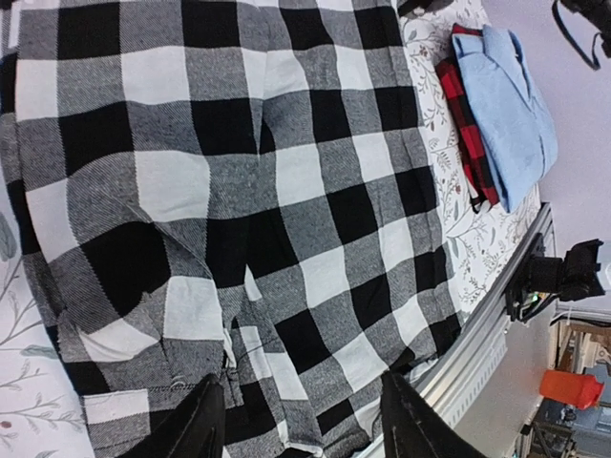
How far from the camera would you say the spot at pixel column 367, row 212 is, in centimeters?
25.4 cm
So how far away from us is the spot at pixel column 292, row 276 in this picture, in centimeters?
21.4 cm
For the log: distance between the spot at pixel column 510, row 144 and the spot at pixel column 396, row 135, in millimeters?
172 mm
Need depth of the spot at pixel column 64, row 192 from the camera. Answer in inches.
4.9 in
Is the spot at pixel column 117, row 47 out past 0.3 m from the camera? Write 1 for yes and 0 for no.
0
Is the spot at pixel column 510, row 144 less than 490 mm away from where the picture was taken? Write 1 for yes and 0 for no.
1
